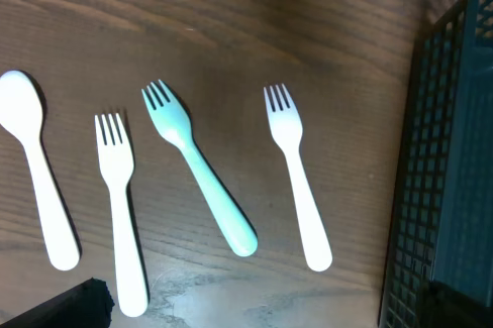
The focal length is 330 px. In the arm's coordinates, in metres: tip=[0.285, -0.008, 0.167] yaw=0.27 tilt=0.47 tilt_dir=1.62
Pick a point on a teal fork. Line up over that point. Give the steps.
Teal fork: pixel (169, 115)
Going straight down, the gripper lands at: (235, 223)
Error right in the picture ≈ -0.052 m
Error up in the picture ≈ 0.085 m
Picture right, in the arm's axes = (cos(yaw), sin(yaw)) = (cos(0.27), sin(0.27)) = (0.964, 0.267)
Picture up, in the arm's axes = (-sin(yaw), cos(yaw)) = (-0.267, 0.964)
Move = error right · picture right + error up · picture up = -0.052 · (0.964, 0.267) + 0.085 · (-0.267, 0.964) = (-0.073, 0.068) m
Goal = tip + move = (0.285, -0.008) + (-0.073, 0.068) = (0.212, 0.060) m
Length of the move = √((-0.073)² + 0.068²) = 0.100 m
Lined up before moving (within 0.02 m)? 0.100 ≥ 0.02, so no
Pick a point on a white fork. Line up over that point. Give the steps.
White fork: pixel (114, 150)
Going straight down, the gripper lands at: (235, 223)
Error right in the picture ≈ -0.096 m
Error up in the picture ≈ 0.058 m
Picture right, in the arm's axes = (cos(yaw), sin(yaw)) = (cos(0.27), sin(0.27)) = (0.964, 0.267)
Picture up, in the arm's axes = (-sin(yaw), cos(yaw)) = (-0.267, 0.964)
Move = error right · picture right + error up · picture up = -0.096 · (0.964, 0.267) + 0.058 · (-0.267, 0.964) = (-0.108, 0.030) m
Goal = tip + move = (0.285, -0.008) + (-0.108, 0.030) = (0.177, 0.022) m
Length of the move = √((-0.108)² + 0.030²) = 0.112 m
Lined up before moving (within 0.02 m)? 0.112 ≥ 0.02, so no
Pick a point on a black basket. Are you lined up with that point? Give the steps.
Black basket: pixel (485, 227)
Going straight down, the gripper lands at: (235, 223)
Error right in the picture ≈ 0.221 m
Error up in the picture ≈ -0.004 m
Picture right, in the arm's axes = (cos(yaw), sin(yaw)) = (cos(0.27), sin(0.27)) = (0.964, 0.267)
Picture up, in the arm's axes = (-sin(yaw), cos(yaw)) = (-0.267, 0.964)
Move = error right · picture right + error up · picture up = 0.221 · (0.964, 0.267) + (-0.004) · (-0.267, 0.964) = (0.214, 0.055) m
Goal = tip + move = (0.285, -0.008) + (0.214, 0.055) = (0.499, 0.047) m
Length of the move = √(0.214² + 0.055²) = 0.221 m
Lined up (within 0.02 m)? 0.221 ≥ 0.02, so no
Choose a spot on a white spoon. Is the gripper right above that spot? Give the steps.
White spoon: pixel (16, 100)
Going straight down, the gripper lands at: (235, 223)
Error right in the picture ≈ -0.170 m
Error up in the picture ≈ 0.095 m
Picture right, in the arm's axes = (cos(yaw), sin(yaw)) = (cos(0.27), sin(0.27)) = (0.964, 0.267)
Picture up, in the arm's axes = (-sin(yaw), cos(yaw)) = (-0.267, 0.964)
Move = error right · picture right + error up · picture up = -0.170 · (0.964, 0.267) + 0.095 · (-0.267, 0.964) = (-0.189, 0.046) m
Goal = tip + move = (0.285, -0.008) + (-0.189, 0.046) = (0.096, 0.038) m
Length of the move = √((-0.189)² + 0.046²) = 0.195 m
Lined up (within 0.02 m)? 0.195 ≥ 0.02, so no
